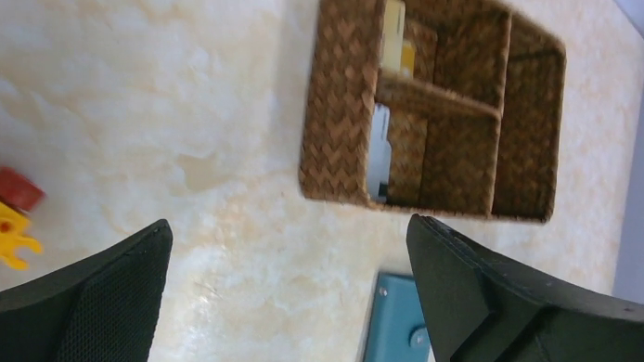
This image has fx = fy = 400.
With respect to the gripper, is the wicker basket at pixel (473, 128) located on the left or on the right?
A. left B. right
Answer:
B
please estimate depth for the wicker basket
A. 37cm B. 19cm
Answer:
A
